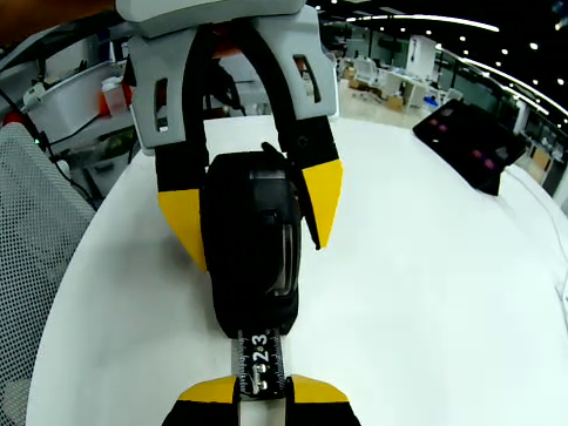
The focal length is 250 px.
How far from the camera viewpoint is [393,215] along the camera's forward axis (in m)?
0.24

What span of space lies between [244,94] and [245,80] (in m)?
0.15

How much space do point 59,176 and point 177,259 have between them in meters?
0.19

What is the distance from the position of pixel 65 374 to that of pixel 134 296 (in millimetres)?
85

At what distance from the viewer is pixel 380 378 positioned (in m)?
0.12

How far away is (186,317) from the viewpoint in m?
0.14

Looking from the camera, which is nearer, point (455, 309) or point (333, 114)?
point (333, 114)

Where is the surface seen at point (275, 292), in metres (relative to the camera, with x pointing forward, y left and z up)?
(0.115, 0.004, -0.038)

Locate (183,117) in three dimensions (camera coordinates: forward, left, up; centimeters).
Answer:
(10.7, 4.6, 4.7)

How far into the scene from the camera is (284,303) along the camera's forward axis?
12.4 centimetres

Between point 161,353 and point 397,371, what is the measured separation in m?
0.15

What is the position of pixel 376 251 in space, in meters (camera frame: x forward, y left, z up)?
(0.197, -0.078, -0.030)

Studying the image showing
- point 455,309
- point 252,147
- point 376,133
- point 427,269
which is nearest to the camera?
point 455,309

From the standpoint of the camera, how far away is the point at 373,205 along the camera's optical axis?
0.807 ft

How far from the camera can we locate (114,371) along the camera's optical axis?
104 millimetres

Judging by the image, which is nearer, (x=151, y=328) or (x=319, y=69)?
(x=319, y=69)

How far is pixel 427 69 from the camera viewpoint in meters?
3.62

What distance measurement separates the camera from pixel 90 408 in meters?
0.08

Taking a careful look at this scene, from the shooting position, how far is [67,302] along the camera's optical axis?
0.14m

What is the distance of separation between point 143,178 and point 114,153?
1.20 meters

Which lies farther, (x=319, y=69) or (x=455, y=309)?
(x=455, y=309)

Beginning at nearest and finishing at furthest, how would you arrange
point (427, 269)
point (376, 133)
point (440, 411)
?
point (440, 411), point (427, 269), point (376, 133)

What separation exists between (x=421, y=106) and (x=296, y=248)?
4232 mm
